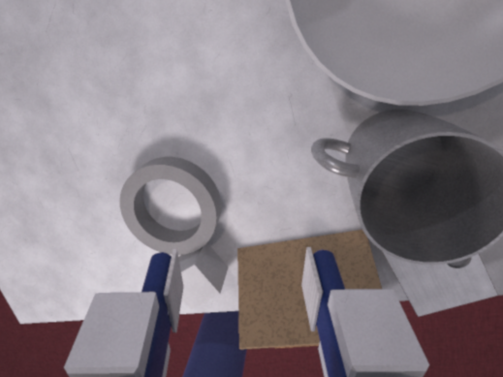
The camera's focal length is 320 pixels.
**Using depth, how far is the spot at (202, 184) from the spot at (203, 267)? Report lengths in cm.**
9.3

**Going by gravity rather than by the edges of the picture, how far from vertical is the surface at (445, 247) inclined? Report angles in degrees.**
1

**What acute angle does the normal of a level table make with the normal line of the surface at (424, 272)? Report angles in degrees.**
0

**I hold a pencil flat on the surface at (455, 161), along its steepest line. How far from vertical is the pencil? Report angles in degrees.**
5

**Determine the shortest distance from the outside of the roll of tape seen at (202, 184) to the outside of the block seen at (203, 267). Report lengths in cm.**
0.5

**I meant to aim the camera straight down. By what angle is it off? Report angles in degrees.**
27

